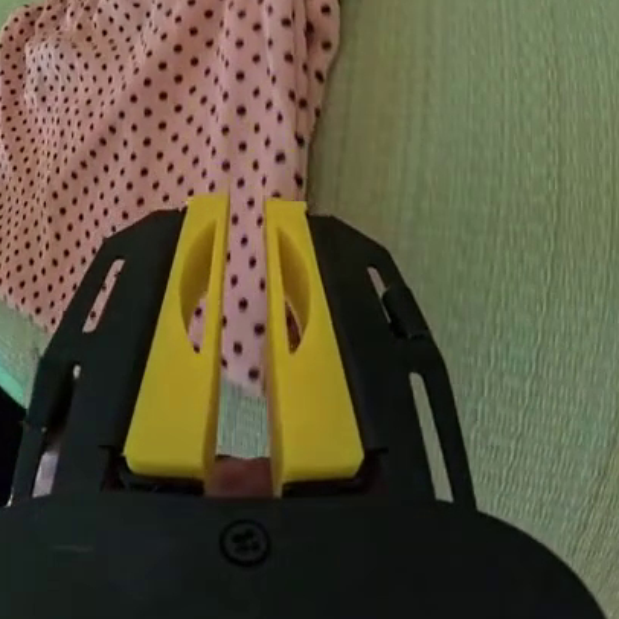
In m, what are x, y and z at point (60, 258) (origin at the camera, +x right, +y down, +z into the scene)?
(-0.231, -0.040, 0.351)

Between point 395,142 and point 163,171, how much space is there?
17.3 cm

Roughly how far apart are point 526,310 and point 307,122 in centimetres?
16.8

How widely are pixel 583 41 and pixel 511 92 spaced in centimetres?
5.6

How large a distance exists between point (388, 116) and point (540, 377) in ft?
0.56

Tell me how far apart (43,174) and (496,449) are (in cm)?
44.6

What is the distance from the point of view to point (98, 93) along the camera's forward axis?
1.050ft

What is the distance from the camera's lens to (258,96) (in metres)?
0.24

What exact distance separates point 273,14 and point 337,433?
0.25m

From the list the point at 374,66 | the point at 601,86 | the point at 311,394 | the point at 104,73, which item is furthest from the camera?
the point at 104,73

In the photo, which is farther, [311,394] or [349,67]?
[349,67]

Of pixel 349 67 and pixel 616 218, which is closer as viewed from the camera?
pixel 616 218

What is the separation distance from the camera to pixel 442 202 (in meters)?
0.23

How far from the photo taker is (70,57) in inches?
13.41

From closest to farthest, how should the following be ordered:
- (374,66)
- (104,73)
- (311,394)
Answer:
(311,394) < (374,66) < (104,73)

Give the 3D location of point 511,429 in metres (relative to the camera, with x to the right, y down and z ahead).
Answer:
(0.108, 0.067, 0.217)

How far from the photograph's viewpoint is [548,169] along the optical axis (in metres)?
0.20

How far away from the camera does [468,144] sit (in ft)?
0.73

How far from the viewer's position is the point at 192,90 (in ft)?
0.93

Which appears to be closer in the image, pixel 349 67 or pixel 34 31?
pixel 349 67

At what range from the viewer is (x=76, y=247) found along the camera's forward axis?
1.122 feet

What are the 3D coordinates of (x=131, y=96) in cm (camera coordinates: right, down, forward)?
(-14.4, -17.0, 29.5)

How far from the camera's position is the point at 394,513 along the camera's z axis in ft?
0.19
